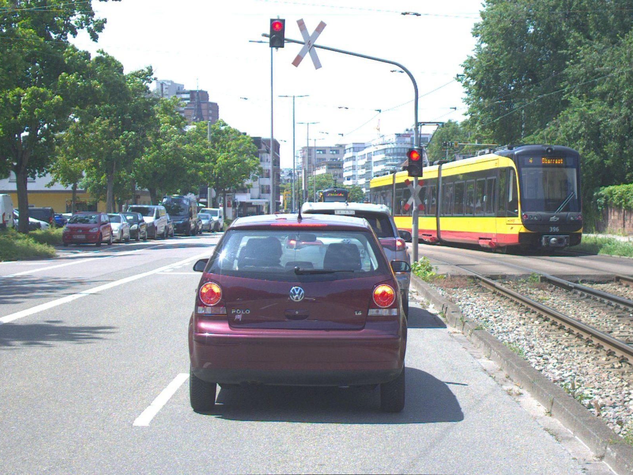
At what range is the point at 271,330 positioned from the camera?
9.58 metres

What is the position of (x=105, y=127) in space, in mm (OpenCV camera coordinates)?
(-10687, -5530, 68712)

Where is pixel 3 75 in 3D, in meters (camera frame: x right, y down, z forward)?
(-10.52, -5.42, 45.72)

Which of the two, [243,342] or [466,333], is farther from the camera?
[466,333]

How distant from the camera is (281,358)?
957 cm

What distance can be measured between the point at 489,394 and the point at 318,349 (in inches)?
94.1

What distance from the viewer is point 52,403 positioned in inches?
413

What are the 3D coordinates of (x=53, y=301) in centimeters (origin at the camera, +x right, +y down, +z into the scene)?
(-419, 101, 2166)

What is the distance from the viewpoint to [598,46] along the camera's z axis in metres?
74.0

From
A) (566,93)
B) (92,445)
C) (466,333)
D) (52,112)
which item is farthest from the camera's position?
(566,93)

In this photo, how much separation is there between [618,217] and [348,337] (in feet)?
212

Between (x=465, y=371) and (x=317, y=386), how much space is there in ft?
12.5

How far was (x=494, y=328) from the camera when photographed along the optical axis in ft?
54.0

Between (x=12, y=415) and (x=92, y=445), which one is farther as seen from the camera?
(x=12, y=415)

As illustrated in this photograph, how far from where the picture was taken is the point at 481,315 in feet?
63.9

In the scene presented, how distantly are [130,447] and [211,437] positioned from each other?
594mm

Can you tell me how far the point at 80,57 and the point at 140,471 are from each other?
4742cm

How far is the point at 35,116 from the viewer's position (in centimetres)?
5455

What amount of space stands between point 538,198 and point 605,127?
106 ft

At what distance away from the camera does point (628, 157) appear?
7141cm

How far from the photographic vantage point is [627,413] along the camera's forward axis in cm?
1051

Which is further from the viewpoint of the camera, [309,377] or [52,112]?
[52,112]

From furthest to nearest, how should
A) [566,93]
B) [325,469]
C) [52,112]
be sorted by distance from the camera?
[566,93] > [52,112] > [325,469]
